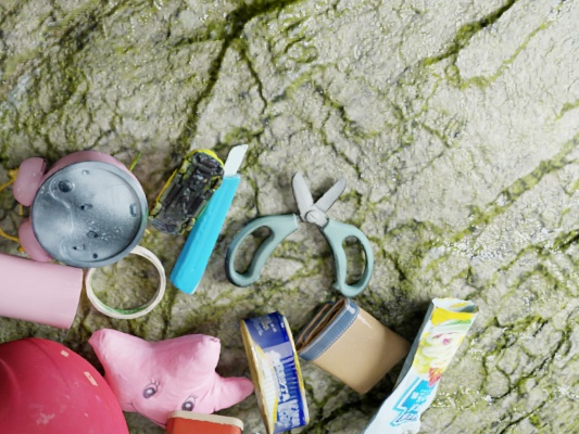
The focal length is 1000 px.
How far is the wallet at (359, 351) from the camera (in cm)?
114.2
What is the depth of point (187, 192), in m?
1.026
